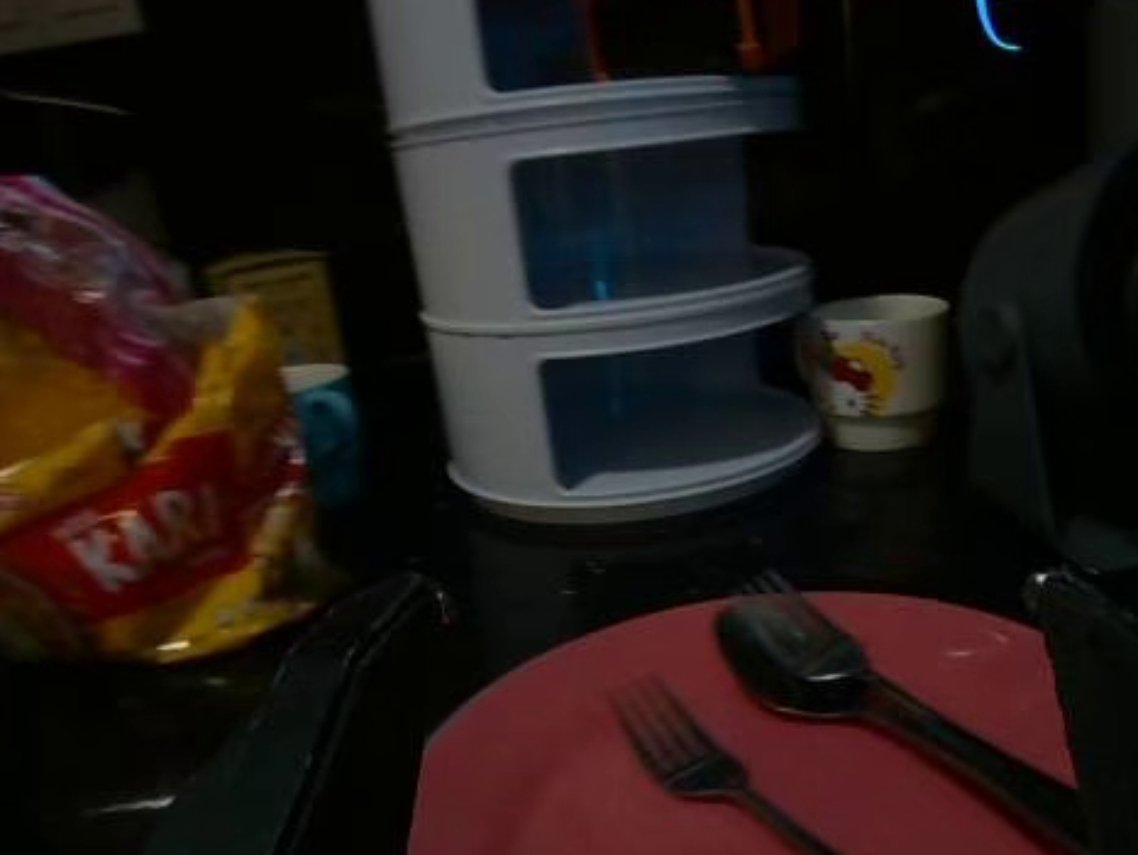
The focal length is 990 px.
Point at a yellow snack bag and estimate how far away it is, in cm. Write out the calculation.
Position in the image: (115, 502)
Opposite edges: (46, 183), (139, 660)
Size in pixels = sqrt((139 - 46)^2 + (660 - 183)^2) = 486 px
True size ≈ 20.4 cm
Distance from the camera = focal length * true size / size in pixels = 990 * 20.4 / 486 = 41.6 cm
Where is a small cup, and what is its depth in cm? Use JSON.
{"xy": [873, 367], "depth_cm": 58.1}
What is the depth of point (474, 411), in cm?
55.0
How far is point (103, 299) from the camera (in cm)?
41.7
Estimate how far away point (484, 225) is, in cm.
50.4
